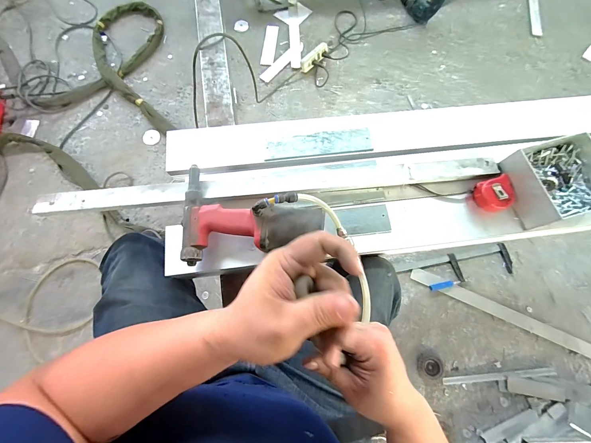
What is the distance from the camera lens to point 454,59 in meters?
1.331

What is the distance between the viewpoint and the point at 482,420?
93.6 centimetres

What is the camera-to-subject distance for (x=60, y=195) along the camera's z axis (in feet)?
1.772

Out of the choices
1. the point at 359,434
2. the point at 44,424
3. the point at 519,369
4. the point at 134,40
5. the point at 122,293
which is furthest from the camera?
the point at 134,40

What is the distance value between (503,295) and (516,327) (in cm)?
12.0

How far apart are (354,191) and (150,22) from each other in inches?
61.70

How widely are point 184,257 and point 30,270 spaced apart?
3.267 ft

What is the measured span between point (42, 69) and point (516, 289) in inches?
92.59

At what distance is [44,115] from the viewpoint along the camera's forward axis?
3.982 feet

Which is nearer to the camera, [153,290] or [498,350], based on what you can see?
[153,290]

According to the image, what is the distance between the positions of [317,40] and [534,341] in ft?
5.343

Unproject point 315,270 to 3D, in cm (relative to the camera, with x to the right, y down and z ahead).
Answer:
(1.6, 4.0, 21.7)

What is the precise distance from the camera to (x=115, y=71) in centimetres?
130.5

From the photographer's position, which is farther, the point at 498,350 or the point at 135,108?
the point at 135,108

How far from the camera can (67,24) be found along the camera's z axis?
1472 millimetres

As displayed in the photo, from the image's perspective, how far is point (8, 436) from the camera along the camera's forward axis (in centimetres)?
20.0

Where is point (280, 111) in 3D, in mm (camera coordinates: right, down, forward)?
(-71, -527, 1271)

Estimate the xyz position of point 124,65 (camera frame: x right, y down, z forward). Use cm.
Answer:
(-85.5, -78.1, 132.7)

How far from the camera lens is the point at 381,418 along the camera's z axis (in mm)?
257

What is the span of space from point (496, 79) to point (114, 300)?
1.781 meters

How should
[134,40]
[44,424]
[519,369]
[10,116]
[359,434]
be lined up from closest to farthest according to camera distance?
[44,424] → [359,434] → [519,369] → [10,116] → [134,40]

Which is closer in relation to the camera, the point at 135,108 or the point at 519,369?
the point at 519,369

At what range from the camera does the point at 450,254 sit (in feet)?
3.498
